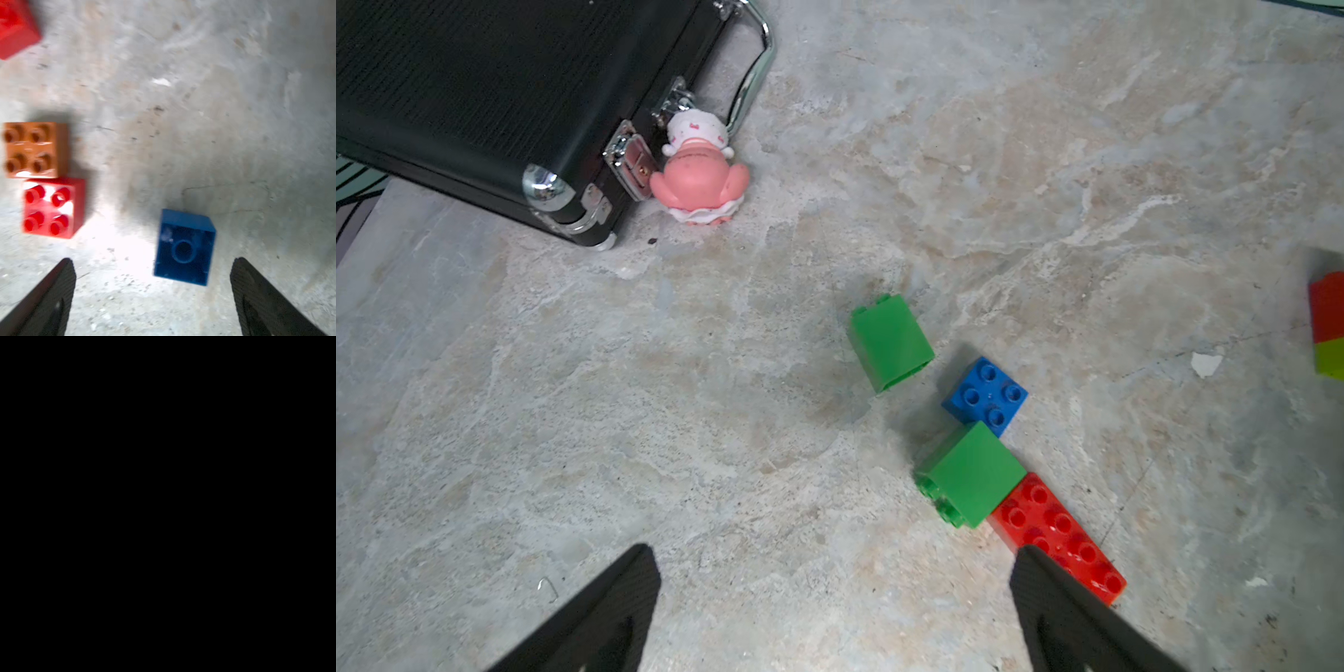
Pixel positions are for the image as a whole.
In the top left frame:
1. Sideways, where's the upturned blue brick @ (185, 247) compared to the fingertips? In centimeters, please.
Roughly 2.1 cm to the right for the upturned blue brick @ (185, 247).
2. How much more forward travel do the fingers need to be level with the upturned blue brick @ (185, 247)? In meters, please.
0.021 m or so.
